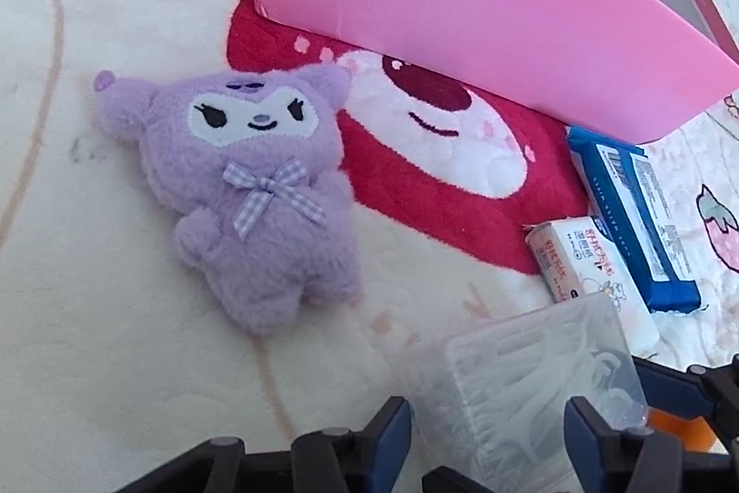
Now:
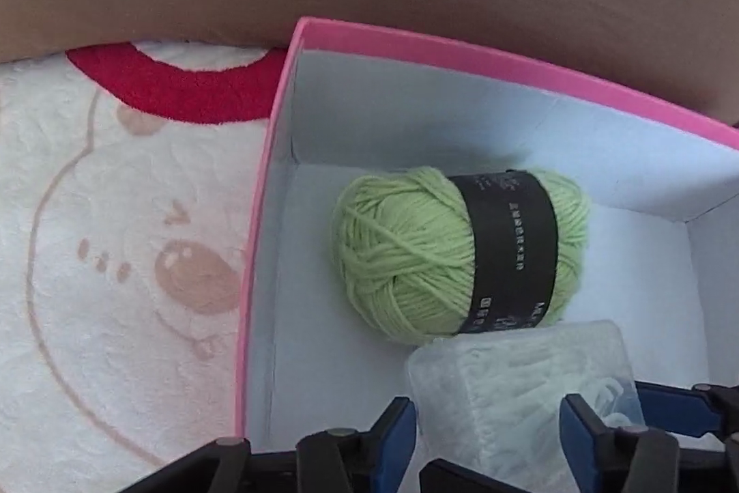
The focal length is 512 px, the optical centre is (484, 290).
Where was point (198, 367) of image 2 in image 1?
out of view
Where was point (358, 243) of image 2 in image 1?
out of view
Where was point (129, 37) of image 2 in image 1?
out of view
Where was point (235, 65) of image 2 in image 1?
out of view
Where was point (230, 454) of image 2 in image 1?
on the gripper
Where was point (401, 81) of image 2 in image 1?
out of view
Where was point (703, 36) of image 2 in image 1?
out of view
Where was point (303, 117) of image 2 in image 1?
out of view
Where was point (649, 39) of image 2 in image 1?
out of view
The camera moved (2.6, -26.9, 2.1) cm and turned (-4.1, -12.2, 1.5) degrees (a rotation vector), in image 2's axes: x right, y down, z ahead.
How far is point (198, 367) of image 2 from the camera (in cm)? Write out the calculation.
In image 1: out of view, so can't triangulate
Depth by eye ≈ 21.3 cm
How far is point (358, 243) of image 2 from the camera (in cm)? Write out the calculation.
In image 1: out of view, so can't triangulate
Depth by eye ≈ 20.8 cm
